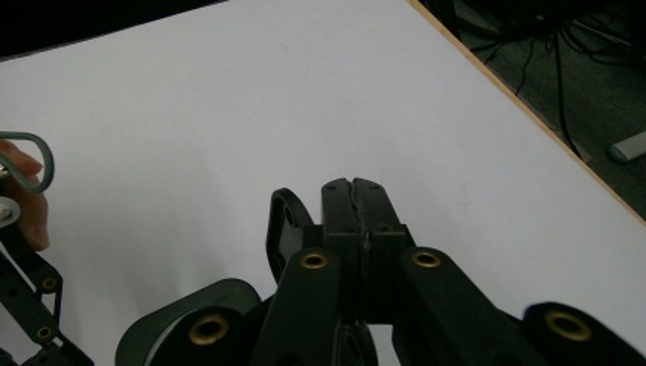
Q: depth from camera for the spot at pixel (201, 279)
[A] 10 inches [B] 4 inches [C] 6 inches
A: A
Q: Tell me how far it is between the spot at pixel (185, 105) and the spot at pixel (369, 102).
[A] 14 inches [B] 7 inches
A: B
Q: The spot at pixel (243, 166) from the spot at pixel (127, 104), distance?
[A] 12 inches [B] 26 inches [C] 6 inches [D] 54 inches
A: C
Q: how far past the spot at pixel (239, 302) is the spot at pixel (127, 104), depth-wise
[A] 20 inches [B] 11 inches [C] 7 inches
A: C
